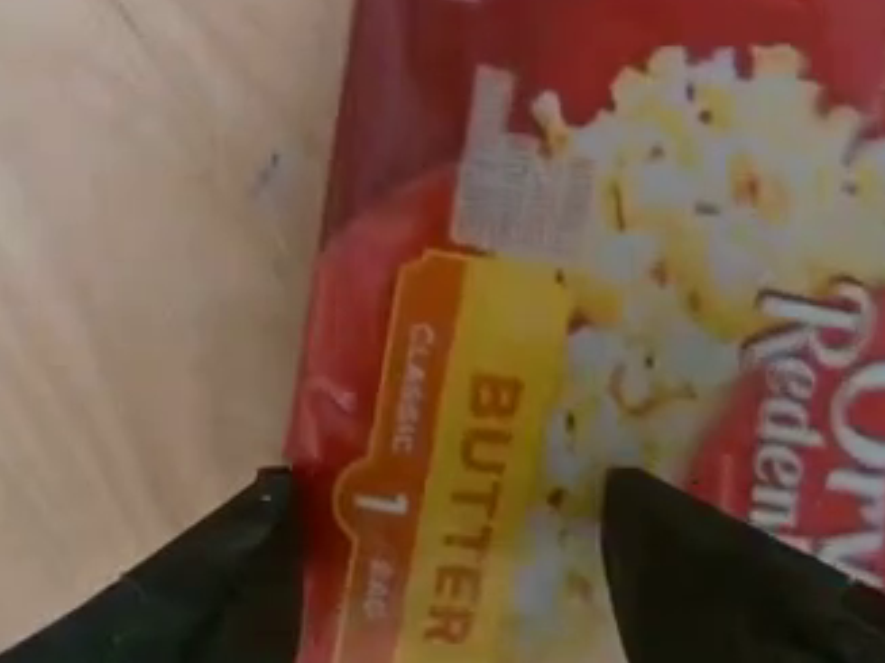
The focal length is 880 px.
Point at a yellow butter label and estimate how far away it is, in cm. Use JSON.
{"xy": [458, 510], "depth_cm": 10.6}
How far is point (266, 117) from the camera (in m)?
0.114
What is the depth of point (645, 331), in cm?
10.6
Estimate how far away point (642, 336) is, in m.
0.106
